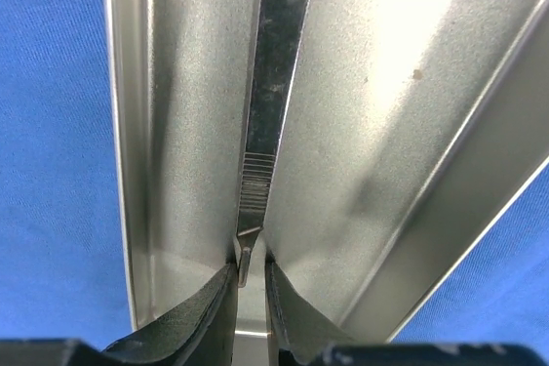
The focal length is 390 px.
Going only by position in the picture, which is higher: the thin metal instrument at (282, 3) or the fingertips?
In the picture, the thin metal instrument at (282, 3) appears higher than the fingertips.
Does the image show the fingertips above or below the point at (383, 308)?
In the image, the fingertips are above the point at (383, 308).
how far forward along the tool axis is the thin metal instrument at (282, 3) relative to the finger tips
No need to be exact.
Close to 1 centimeter.
